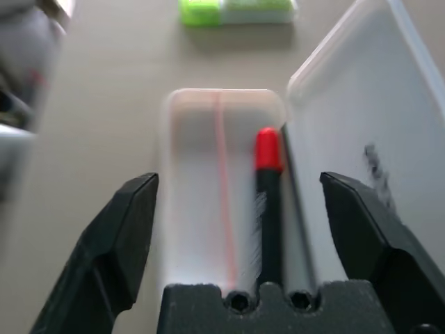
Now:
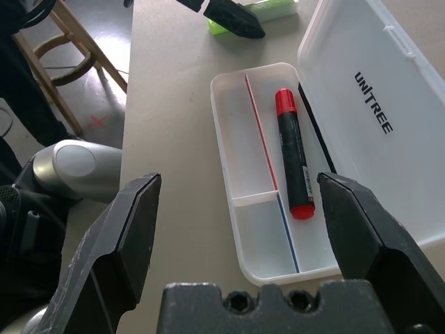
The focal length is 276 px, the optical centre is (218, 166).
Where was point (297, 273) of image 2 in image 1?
out of view
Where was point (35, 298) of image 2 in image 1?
out of view
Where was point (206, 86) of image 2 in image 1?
[162, 97]
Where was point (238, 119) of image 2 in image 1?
[197, 157]
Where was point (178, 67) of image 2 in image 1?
[128, 61]
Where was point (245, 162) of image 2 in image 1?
[196, 225]
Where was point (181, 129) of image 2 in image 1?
[114, 155]
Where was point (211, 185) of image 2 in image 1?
hidden
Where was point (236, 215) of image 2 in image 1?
hidden
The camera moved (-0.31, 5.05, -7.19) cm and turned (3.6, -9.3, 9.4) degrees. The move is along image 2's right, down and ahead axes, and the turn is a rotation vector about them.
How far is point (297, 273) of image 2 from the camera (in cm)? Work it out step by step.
Match in image 1: out of view, so can't triangulate
Depth ≈ 18.6 cm
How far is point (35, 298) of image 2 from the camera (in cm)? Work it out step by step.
Match in image 1: out of view, so can't triangulate
Depth ≈ 32.4 cm
